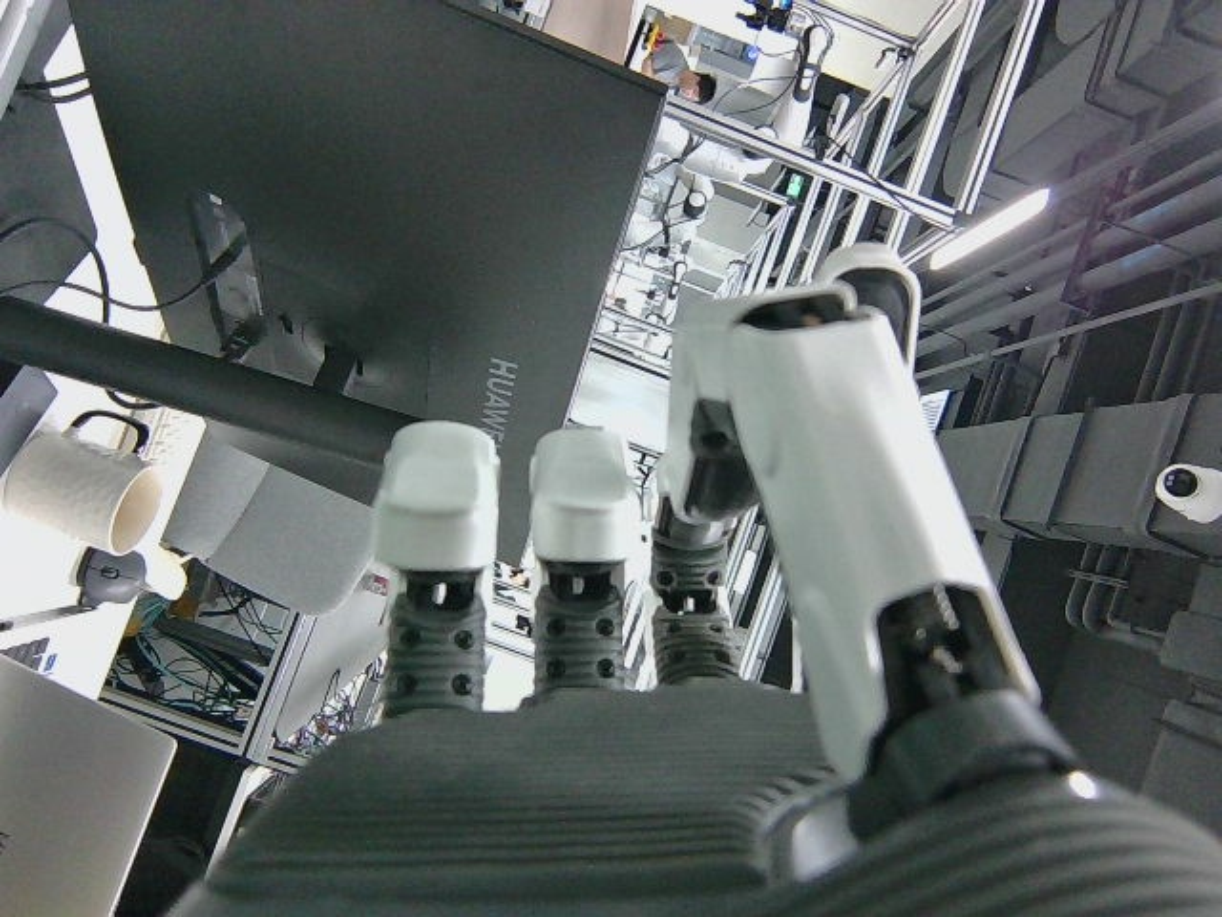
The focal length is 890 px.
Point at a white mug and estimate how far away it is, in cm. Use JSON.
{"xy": [83, 488], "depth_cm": 72.3}
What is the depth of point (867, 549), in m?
0.090
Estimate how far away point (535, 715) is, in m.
0.110
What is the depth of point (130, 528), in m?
0.782
